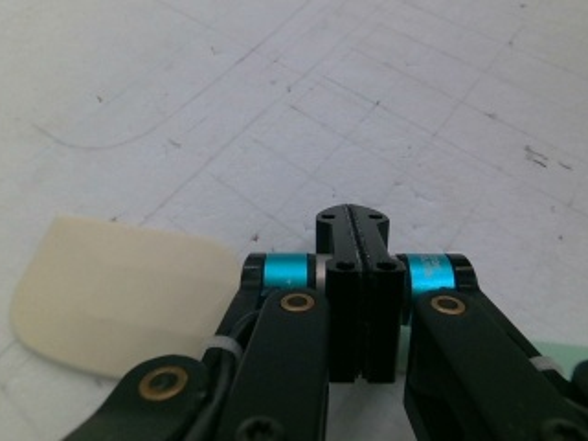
Q1. Of the point at (471,147) and the point at (26,394), which one is farther from the camera?
A1. the point at (471,147)

Q2. Of the point at (506,85) and the point at (555,329), which one is farther from the camera?
A2. the point at (506,85)

Q3. Of the point at (182,204) and the point at (291,304), which one is farther from the camera?
A3. the point at (182,204)

Q4. i need the depth for the point at (10,63)
A4. 17 cm

Q5. What is the direct line distance between the point at (182,204) and the point at (555,329)?
A5. 11 cm

Q6. Not the pixel distance, the real one: how far is the point at (471,147) from the point at (10,63)?
A6. 18 cm

Q7. distance from the point at (506,85) to the point at (291,304)?
A7. 13 cm

